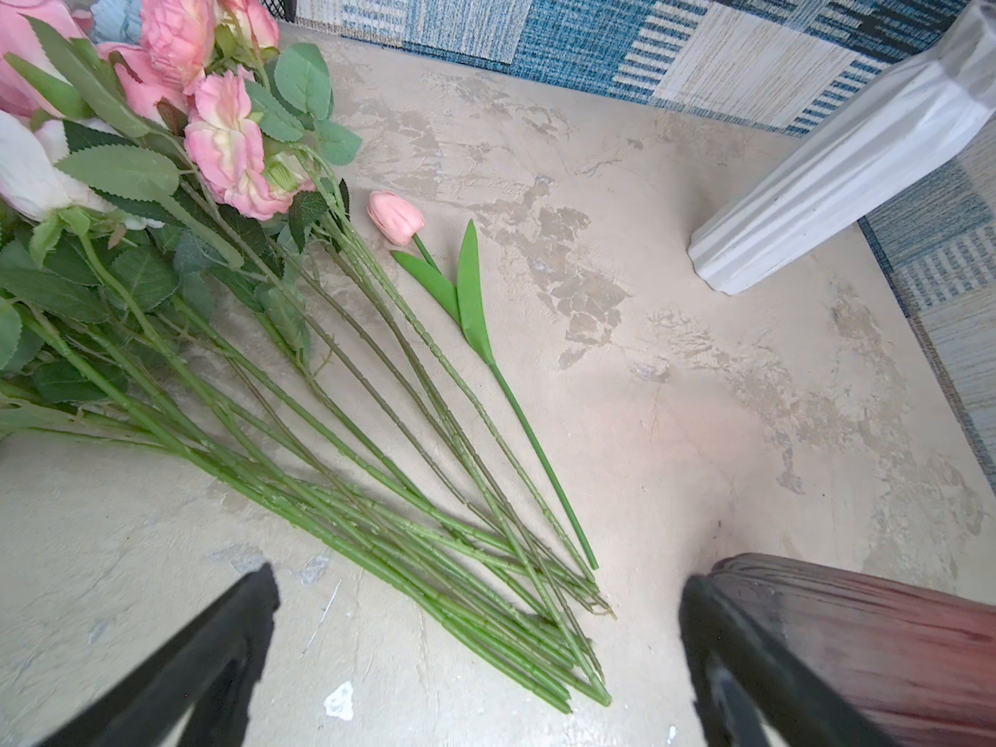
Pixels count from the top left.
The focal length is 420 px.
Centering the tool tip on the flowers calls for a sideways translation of 5.7 inches to the left.
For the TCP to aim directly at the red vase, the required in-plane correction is 9.9 inches to the right and 5.8 inches down.
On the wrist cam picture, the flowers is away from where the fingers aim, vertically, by 3.2 inches up.
